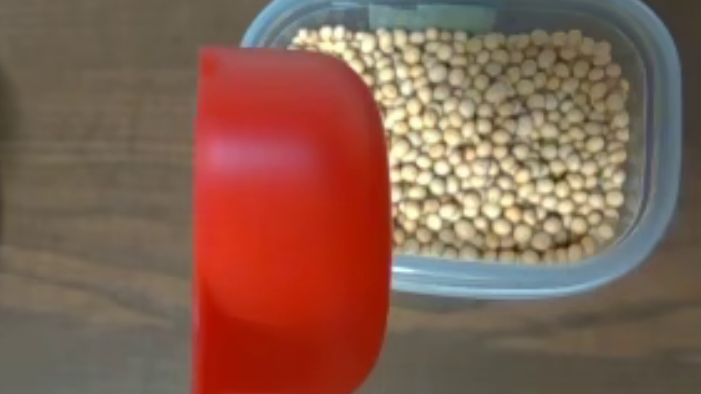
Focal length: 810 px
depth reading for the spot at (644, 128): 31.6 cm
distance between the spot at (66, 215) and the spot at (315, 372): 31.7 cm
viewer distance to the spot at (315, 372): 10.0 cm
distance from camera to the spot at (73, 148): 39.4 cm
the spot at (73, 148) / the spot at (138, 173) distance: 3.8 cm
the spot at (66, 215) distance from lens: 38.6 cm
distance camera to the spot at (168, 320): 37.1 cm
